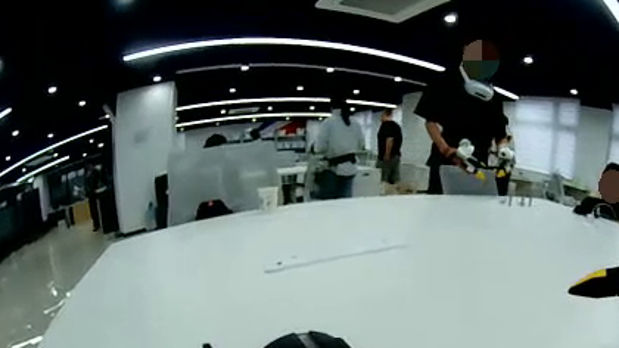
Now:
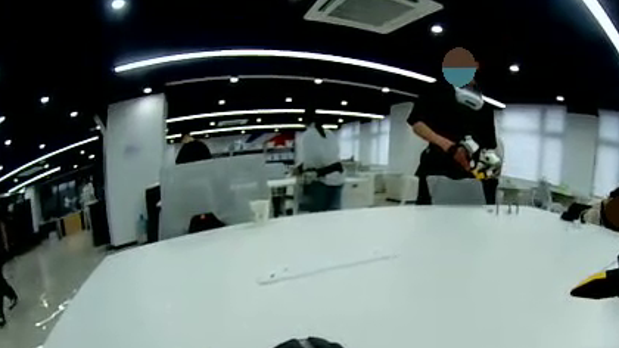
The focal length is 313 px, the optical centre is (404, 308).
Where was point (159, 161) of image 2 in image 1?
[169, 149]
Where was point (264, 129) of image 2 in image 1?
[275, 117]
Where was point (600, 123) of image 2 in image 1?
[614, 117]
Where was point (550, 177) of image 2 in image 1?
[563, 170]
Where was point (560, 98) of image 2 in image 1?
[574, 91]
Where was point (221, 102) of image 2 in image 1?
[232, 90]
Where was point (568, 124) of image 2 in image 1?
[581, 118]
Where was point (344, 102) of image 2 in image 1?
[356, 91]
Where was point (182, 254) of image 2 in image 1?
[187, 241]
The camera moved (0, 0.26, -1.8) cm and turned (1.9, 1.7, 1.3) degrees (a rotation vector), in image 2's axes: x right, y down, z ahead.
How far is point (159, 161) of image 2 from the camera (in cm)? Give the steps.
Match in image 1: (169, 149)
Lens distortion: too large to triangulate
Estimated depth ≈ 332.0 cm
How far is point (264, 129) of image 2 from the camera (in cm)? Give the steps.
Match in image 1: (275, 117)
Lens distortion: too large to triangulate
Estimated depth ≈ 534.2 cm
